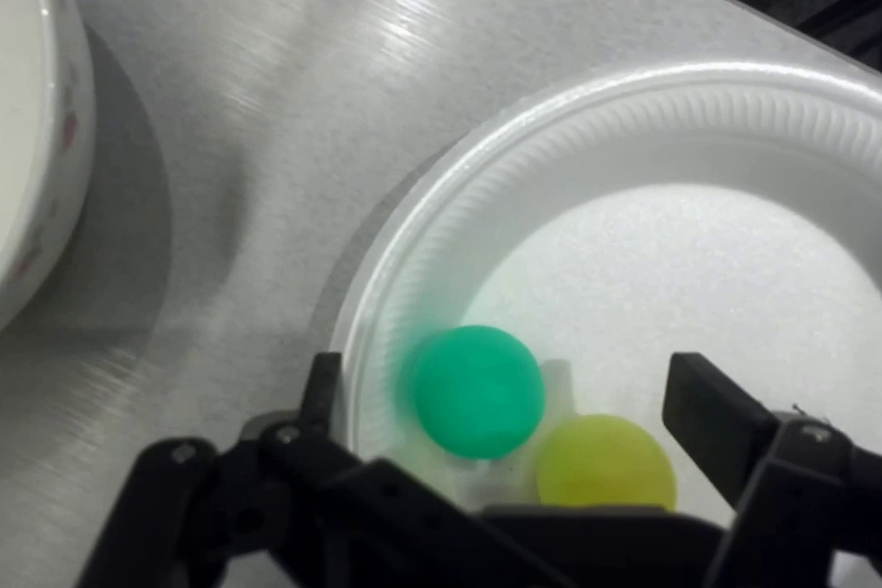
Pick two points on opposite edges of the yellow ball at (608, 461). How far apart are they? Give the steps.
Physical size: about 4.1 cm
Endpoints: (537, 457), (671, 465)
Size in pixels = sqrt((671 - 537)^2 + (465 - 457)^2) = 134 px
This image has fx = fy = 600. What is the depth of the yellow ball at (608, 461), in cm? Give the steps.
Distance = focal length * physical size / size in pixels = 600 * 4.1 / 134 = 18.4 cm
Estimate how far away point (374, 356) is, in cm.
19.1
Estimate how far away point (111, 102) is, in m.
0.20
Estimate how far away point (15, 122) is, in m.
0.19
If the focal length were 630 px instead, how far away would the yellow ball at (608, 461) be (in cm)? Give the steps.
Distance = focal length * physical size / size in pixels = 630 * 4.1 / 134 = 19.3 cm
